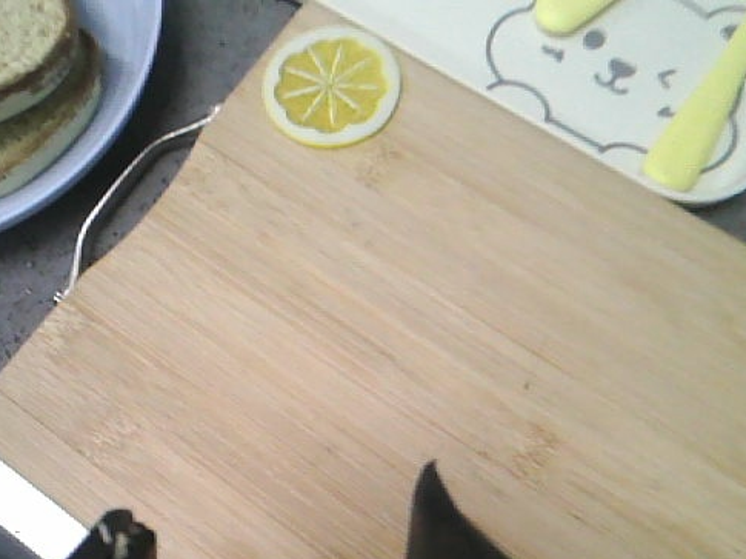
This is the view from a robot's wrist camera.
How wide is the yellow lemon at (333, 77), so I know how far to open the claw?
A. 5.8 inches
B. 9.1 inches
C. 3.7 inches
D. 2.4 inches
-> D. 2.4 inches
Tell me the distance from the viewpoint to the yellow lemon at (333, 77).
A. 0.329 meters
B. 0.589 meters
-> A. 0.329 meters
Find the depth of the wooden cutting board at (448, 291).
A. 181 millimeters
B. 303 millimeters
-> B. 303 millimeters
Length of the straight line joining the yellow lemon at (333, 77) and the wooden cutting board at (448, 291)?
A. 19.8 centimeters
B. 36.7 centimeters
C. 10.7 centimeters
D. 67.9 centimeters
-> C. 10.7 centimeters
